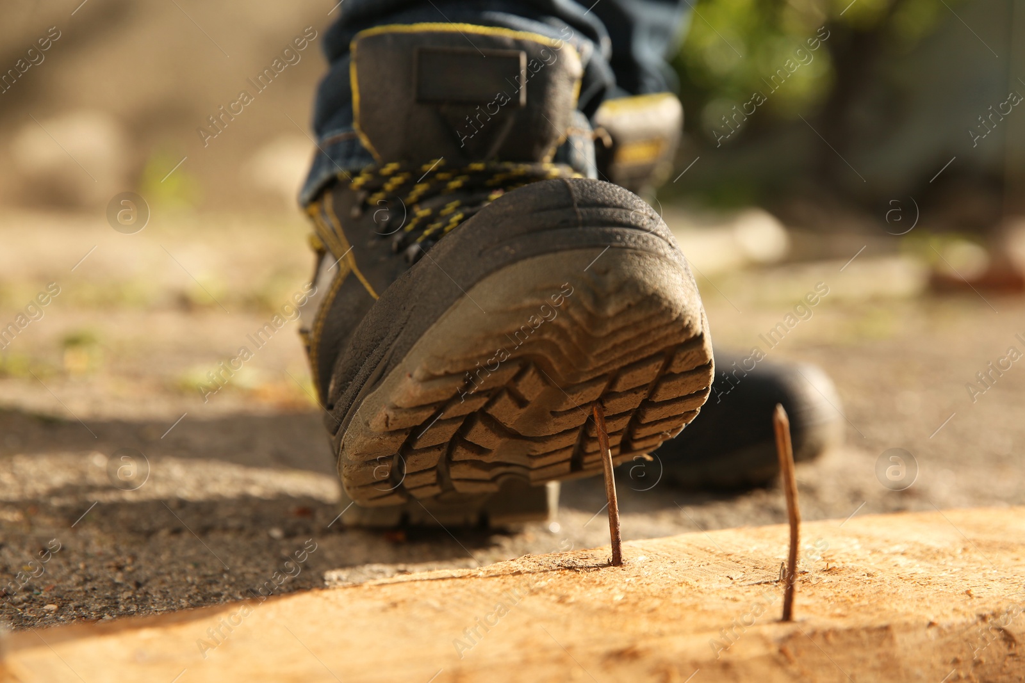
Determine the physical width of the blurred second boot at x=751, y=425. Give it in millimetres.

My estimate is 91 mm.

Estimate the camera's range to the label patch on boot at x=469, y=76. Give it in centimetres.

Close to 44.9 cm.

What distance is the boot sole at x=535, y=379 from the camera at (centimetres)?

Around 37.8 cm.

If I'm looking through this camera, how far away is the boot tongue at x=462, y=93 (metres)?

Somewhere near 0.449 m.

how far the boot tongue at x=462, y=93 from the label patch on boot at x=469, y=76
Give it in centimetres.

I'd say 0.7 cm.

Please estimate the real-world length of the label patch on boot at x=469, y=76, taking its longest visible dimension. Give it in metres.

It measures roughly 0.039 m.

